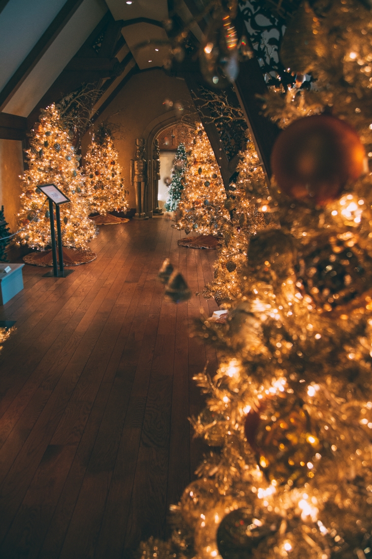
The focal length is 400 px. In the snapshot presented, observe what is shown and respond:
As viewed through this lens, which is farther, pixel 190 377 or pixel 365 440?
pixel 190 377

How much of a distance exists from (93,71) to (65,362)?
16.8 feet

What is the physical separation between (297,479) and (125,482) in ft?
4.38

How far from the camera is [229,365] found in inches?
49.5

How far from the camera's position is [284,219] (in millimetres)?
1047

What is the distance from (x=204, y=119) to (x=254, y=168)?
2.33 m

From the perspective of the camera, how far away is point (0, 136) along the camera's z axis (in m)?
5.75

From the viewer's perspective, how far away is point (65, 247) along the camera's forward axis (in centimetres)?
659

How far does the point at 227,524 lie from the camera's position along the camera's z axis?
133 cm

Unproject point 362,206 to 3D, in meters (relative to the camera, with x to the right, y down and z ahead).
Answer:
(0.41, -0.17, 0.93)

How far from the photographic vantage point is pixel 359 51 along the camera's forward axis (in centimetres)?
88

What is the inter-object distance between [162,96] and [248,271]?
10292 mm

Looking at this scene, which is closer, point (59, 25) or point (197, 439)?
point (197, 439)

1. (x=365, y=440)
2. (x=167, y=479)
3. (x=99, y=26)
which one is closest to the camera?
(x=365, y=440)

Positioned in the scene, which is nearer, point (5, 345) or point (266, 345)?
point (266, 345)

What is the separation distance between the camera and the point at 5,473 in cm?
211

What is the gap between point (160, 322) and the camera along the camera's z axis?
4.08 meters

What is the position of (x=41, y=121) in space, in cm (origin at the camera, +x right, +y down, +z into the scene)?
(-227, -248, 633)

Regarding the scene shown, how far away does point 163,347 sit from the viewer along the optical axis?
11.7 ft

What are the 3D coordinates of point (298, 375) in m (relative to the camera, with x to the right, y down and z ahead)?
(0.27, 0.23, 0.98)

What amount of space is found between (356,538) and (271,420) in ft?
1.09

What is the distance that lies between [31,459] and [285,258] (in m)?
1.93

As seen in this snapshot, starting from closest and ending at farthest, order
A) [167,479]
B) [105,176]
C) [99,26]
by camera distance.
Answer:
[167,479] < [99,26] < [105,176]
